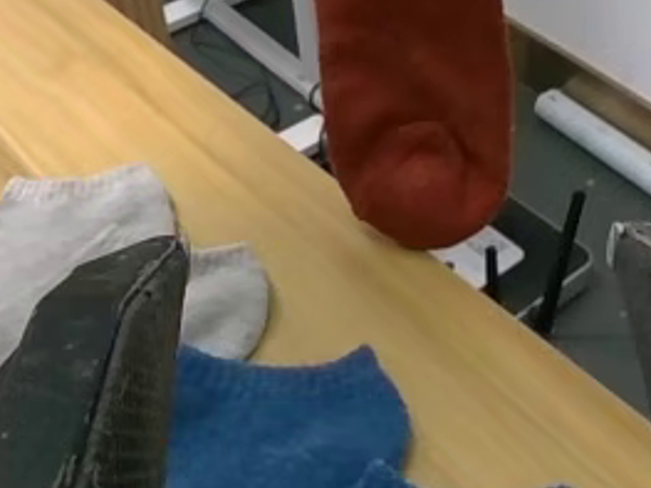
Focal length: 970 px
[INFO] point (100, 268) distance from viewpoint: 0.090 m
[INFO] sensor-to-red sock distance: 0.361 m
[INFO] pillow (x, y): Can't see any pillow
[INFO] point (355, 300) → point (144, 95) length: 0.180 m
